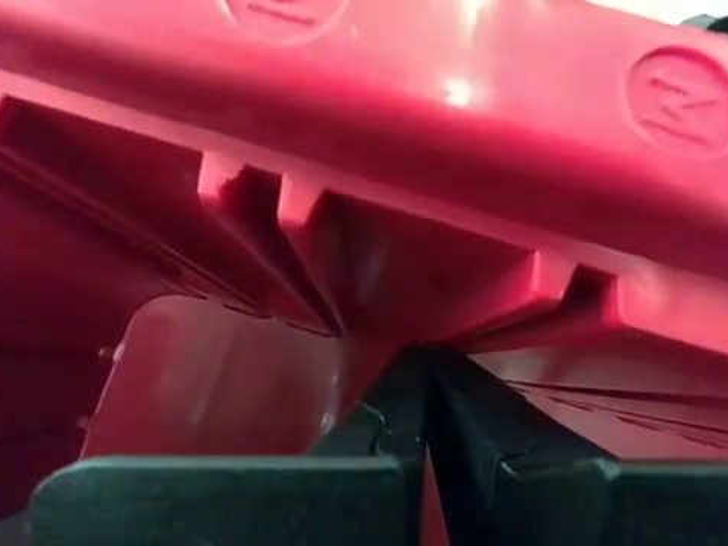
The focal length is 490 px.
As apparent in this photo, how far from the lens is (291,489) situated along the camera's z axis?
3.5 centimetres

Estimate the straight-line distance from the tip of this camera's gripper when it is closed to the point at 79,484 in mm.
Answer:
82

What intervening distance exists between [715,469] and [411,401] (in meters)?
0.044

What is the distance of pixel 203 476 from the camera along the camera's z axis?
0.113 feet

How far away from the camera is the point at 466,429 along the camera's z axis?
70 millimetres

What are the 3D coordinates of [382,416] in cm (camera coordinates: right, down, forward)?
(0.3, 2.0, 6.8)

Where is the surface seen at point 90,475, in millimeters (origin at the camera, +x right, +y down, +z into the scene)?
(-19, 14, 35)

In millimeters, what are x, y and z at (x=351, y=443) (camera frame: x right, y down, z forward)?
(-2, 21, 62)

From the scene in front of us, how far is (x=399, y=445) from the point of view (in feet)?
0.200

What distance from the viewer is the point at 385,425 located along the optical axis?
0.216ft

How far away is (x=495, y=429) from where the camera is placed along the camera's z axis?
0.064 m

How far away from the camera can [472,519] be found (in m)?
0.070

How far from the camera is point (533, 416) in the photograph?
67 millimetres

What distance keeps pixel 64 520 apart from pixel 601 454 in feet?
0.180

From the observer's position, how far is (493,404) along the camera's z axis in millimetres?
72

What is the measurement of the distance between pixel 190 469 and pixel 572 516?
32mm

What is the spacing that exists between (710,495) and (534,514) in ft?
0.061
